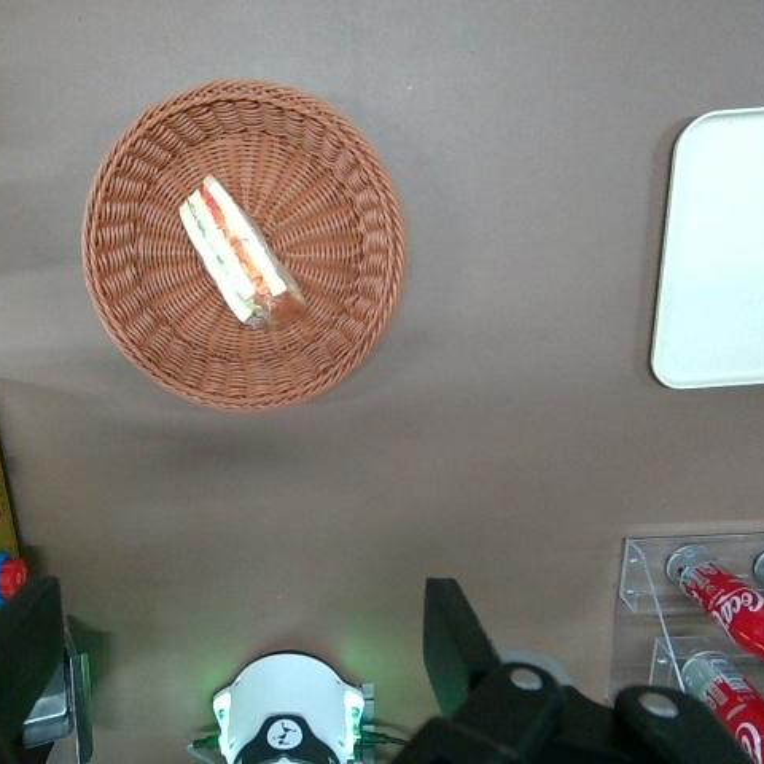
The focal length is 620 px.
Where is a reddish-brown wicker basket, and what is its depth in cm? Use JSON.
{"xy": [338, 209], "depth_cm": 58.1}
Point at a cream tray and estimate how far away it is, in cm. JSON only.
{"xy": [736, 239], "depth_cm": 59.5}
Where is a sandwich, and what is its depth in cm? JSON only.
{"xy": [237, 257], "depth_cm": 51.4}
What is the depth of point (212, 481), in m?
0.69
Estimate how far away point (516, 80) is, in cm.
55.8
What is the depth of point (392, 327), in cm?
63.0
